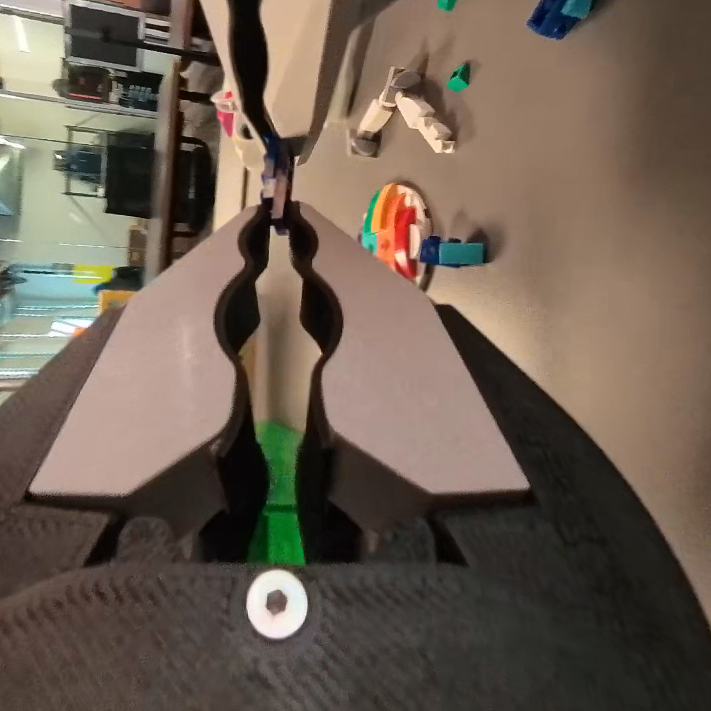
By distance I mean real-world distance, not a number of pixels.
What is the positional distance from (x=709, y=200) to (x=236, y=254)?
0.371 ft

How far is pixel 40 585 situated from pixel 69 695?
13mm

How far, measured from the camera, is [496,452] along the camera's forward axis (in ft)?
0.252

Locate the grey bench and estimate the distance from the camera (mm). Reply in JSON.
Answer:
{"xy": [656, 311], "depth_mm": 143}

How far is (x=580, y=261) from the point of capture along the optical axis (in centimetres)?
16.1

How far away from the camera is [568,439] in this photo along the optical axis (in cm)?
8.0

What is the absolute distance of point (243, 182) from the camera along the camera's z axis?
52.1 cm

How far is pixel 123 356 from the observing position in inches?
3.18

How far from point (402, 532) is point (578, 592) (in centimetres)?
1.9

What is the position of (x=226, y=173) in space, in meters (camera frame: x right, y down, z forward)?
(-0.169, -0.238, 0.599)

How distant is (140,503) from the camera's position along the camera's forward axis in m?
0.065

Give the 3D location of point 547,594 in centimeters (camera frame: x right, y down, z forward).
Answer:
(2.0, 2.4, 6.4)

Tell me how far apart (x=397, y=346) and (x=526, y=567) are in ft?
0.121

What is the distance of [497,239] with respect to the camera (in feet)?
0.624

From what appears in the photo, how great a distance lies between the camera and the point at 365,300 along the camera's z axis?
3.89 inches
